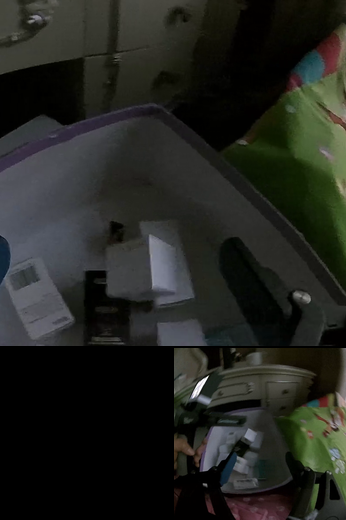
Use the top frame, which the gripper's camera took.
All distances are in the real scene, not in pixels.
Between point <144, 269> and point <299, 199>, the distance is 5 inches.
The depth at point <178, 182> is 11 inches.
Comparing how far point <101, 140> and point <338, 129> are from the camera, the farther is point <338, 129>.
Measured in 3D, the distance from point <338, 129> to point <65, 197> is 13 inches.
From where the picture was taken, point <65, 197> is about 10 inches away.
The distance from the camera to point <341, 175> is 9 inches.
